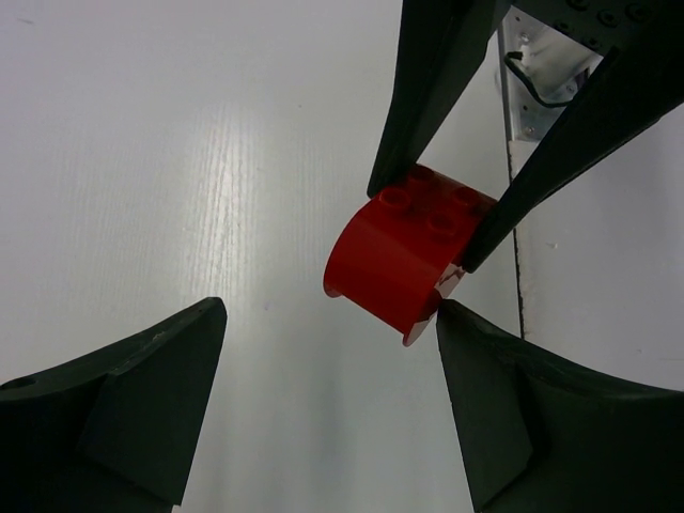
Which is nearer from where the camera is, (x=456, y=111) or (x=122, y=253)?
(x=122, y=253)

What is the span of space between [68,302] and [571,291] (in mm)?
483

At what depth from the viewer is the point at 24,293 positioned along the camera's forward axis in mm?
321

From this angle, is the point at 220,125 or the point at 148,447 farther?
the point at 220,125

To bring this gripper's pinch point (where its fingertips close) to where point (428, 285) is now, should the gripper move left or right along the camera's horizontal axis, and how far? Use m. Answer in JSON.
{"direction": "right", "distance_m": 0.029}

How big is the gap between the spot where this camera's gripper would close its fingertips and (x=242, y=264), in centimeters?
23.6

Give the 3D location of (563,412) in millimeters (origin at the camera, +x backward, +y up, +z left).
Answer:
(-62, -23, -33)

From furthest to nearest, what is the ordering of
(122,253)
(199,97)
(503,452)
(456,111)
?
(456,111) > (199,97) > (122,253) > (503,452)

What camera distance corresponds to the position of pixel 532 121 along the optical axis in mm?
478

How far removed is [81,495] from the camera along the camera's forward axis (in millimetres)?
74

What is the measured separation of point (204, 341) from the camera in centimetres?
13.2

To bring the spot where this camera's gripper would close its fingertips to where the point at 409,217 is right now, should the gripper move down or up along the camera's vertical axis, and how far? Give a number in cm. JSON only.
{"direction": "up", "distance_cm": 3.0}

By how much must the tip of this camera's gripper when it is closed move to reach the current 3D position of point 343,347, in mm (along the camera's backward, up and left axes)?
(-230, -61, -5)

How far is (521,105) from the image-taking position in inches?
18.80

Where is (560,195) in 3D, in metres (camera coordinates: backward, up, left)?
(-0.475, 0.077, -0.247)

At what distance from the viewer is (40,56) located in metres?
0.36

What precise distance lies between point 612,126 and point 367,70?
395 mm

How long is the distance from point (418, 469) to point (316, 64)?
40.5cm

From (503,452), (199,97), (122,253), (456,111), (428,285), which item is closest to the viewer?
(503,452)

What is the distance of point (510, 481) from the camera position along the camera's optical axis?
0.274 ft

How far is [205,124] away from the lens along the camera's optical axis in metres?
0.38

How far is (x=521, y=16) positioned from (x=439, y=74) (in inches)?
19.39

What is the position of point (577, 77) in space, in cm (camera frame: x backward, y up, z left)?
(-47.5, 21.3, -26.8)

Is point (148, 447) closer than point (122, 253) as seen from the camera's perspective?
Yes

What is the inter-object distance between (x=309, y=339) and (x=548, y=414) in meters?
0.32

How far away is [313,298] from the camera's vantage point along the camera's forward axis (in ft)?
1.25

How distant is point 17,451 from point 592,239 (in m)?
0.53
